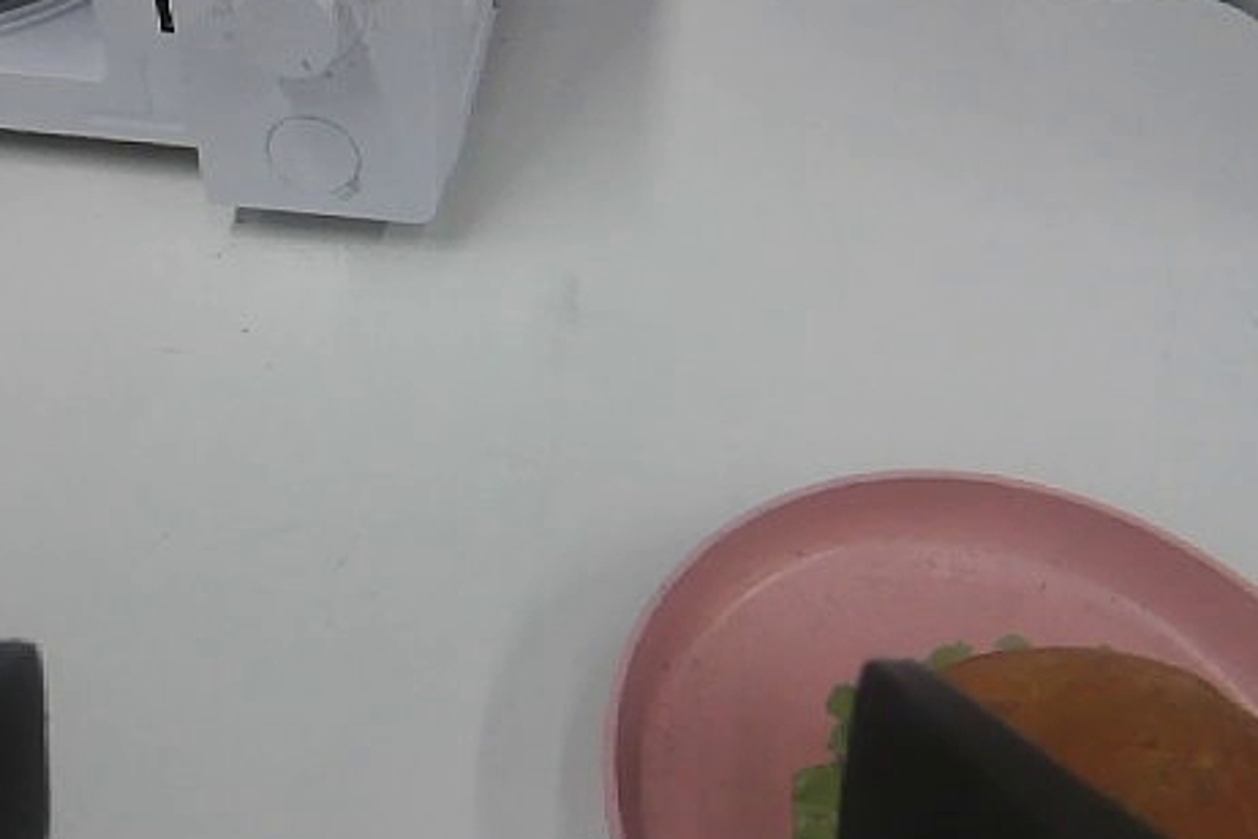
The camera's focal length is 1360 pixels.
> I'm curious how wide the round button at (314,156) is. (Unit: centimetres) Format: JSON
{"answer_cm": 3.5}
> Length of the straight line joining the round button at (314,156) and the pink plate at (853,570), in centimetres? Format: JSON
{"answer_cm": 24.2}
> Quick one: depth of the round button at (314,156), in centimetres? Format: JSON
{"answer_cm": 50.5}
